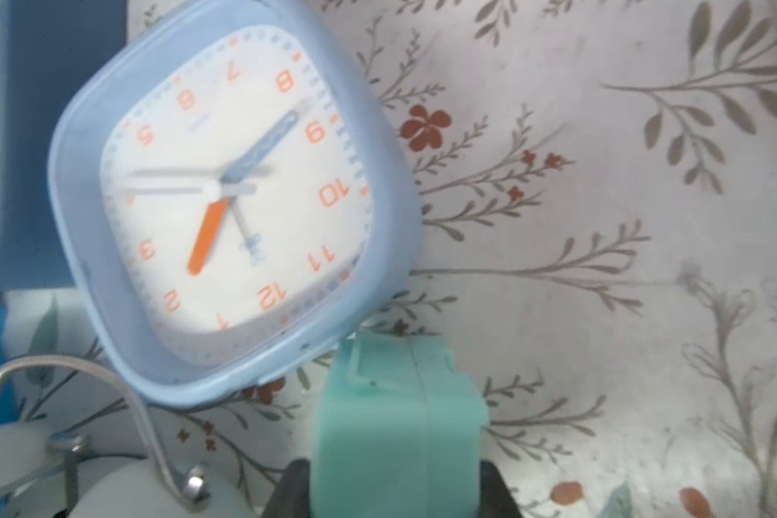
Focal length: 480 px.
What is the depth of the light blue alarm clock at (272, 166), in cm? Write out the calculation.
True span ≈ 9.3 cm
Edges: (73, 274), (381, 109)
Span in pixels = √((381 − 73)² + (274 − 109)²) = 349 px
Depth = focal length × true span / span in pixels = 480 × 9.3 / 349 = 12.8 cm
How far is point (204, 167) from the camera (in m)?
0.13
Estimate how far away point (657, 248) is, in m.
0.13
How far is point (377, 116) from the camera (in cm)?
12.3
